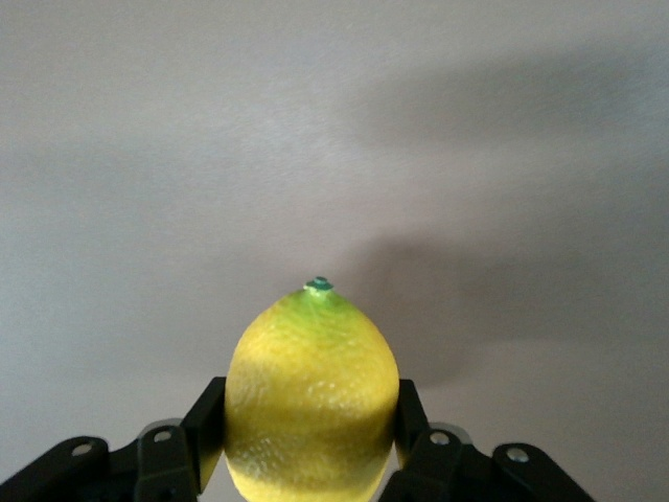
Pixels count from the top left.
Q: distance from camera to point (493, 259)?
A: 20.0 centimetres
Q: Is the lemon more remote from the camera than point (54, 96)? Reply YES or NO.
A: NO
